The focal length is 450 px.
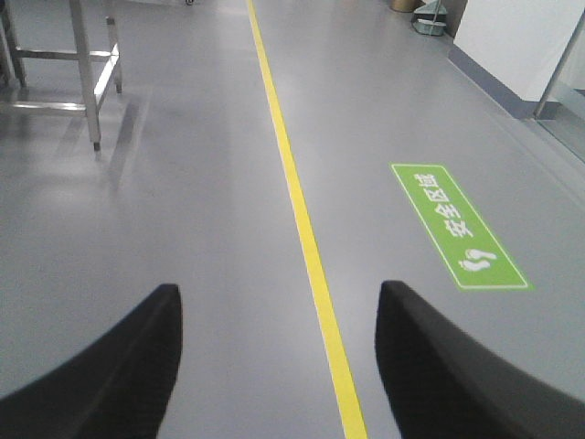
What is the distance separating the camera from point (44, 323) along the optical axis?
122.3cm

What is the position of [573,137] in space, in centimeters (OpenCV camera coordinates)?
(159.8, -34.0, 248.1)

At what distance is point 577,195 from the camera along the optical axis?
211.1cm

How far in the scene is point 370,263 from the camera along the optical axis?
1561 millimetres

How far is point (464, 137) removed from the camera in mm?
2436

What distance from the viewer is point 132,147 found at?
1.963 m

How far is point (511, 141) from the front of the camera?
2.477 m

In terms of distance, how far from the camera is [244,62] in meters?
2.908

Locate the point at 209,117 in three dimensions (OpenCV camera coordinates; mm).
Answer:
(-356, -412, 2262)

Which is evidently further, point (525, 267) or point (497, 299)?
point (525, 267)

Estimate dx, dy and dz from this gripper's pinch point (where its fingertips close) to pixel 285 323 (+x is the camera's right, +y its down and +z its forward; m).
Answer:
(0.013, 0.329, 1.194)

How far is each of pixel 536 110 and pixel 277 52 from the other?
1.670 metres

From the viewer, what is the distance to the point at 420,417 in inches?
3.65

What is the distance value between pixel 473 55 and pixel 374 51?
0.687 meters

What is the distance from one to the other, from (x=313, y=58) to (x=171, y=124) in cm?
136.9

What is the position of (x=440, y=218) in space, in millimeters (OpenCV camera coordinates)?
(641, 74, 1823)

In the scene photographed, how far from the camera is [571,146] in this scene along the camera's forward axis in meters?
2.483

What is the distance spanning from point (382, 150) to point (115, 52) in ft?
4.583

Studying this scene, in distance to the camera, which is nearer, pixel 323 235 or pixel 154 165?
pixel 323 235

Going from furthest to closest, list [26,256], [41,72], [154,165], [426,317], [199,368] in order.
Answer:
[41,72] > [154,165] > [26,256] > [199,368] > [426,317]

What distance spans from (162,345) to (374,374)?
123.3 cm

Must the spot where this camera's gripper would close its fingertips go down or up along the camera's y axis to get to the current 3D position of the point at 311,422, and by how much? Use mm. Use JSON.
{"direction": "down", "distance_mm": 507}

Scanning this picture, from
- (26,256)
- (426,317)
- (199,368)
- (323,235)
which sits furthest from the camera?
(323,235)

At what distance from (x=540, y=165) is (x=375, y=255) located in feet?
4.156

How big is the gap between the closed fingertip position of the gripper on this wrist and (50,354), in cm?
124.3

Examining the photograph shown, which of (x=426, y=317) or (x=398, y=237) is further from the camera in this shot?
(x=398, y=237)

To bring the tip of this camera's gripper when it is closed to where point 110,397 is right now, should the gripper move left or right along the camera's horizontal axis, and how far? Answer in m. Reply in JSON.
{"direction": "left", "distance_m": 0.026}
